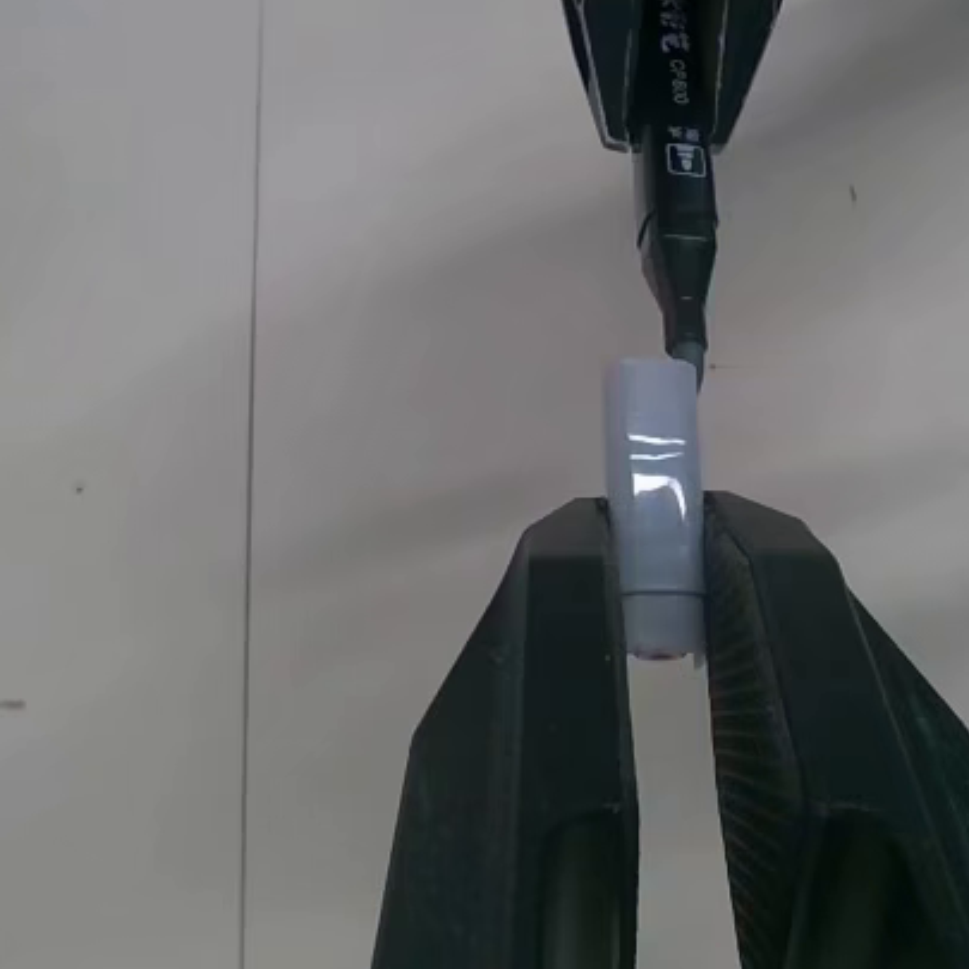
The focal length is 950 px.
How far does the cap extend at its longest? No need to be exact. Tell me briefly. From one end to the other, the cap is roughly 3 cm.
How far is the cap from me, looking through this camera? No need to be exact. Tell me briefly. The cap lies at roughly 10 cm from the camera.
